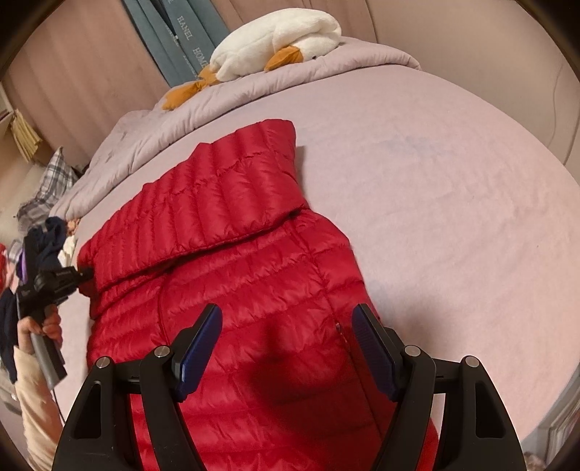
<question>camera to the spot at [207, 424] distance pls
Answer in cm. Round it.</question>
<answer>Approximately 13 cm</answer>
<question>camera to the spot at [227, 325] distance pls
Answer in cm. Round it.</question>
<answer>Approximately 18 cm</answer>
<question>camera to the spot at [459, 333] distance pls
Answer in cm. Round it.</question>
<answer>Approximately 13 cm</answer>
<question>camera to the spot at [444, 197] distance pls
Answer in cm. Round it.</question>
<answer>Approximately 19 cm</answer>
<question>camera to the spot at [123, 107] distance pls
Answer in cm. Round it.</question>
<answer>Approximately 87 cm</answer>
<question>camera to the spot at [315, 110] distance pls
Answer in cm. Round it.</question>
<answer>Approximately 38 cm</answer>
